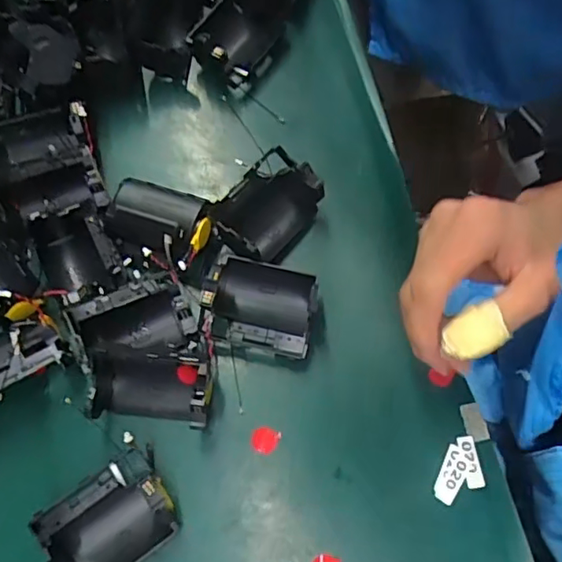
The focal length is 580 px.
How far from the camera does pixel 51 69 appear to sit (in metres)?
0.408

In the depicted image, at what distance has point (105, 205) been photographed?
1.301ft

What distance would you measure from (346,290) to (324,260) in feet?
0.086

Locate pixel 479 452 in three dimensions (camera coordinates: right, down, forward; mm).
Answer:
(123, 107, 359)

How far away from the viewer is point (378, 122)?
45.2 cm

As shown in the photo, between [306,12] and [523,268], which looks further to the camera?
[306,12]

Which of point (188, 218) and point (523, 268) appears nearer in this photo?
point (523, 268)

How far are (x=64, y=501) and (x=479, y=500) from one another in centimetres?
24.5

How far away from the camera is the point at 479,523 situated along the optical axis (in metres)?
0.344

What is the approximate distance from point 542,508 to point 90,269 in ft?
1.081

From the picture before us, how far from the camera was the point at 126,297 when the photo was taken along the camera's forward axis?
36.4 cm

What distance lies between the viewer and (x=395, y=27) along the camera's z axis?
661 mm

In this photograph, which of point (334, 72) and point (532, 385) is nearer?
point (532, 385)

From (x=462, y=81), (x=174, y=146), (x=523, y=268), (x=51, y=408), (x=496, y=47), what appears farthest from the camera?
(x=462, y=81)

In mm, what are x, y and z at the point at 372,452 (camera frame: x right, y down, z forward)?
(57, 107, 361)

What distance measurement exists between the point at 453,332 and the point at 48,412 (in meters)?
0.257

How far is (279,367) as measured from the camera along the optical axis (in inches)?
14.92

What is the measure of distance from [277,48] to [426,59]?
11.08 inches

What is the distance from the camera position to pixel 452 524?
0.344 meters

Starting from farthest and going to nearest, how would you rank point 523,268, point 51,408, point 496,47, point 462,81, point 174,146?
point 462,81
point 496,47
point 174,146
point 51,408
point 523,268

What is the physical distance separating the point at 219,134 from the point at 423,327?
234 mm

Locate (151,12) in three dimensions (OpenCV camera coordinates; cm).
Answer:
(-10.5, -21.9, 47.2)

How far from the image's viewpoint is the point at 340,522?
1.136ft
